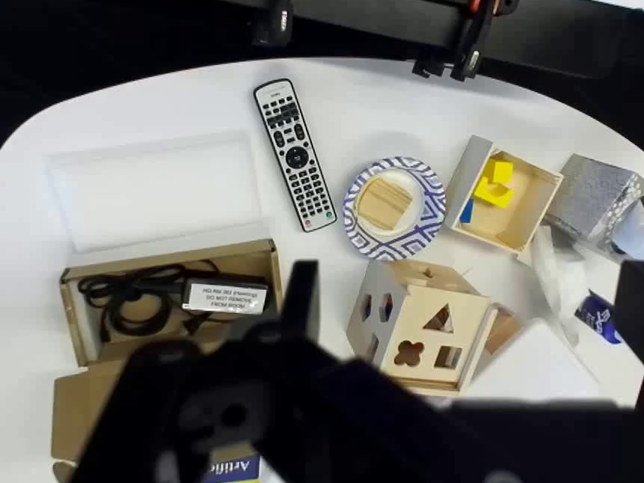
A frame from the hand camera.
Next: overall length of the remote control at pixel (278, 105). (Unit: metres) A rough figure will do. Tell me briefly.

It's 0.21 meters long.

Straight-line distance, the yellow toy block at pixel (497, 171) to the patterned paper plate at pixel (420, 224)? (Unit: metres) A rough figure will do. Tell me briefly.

The distance is about 0.14 meters.

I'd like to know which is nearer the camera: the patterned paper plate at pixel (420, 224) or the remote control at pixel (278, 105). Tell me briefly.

The remote control is in front.

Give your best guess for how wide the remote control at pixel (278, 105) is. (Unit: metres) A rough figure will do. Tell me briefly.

I'd estimate 0.05 meters.

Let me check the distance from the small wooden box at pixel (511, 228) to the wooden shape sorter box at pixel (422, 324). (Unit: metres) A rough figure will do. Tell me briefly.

About 0.24 meters.

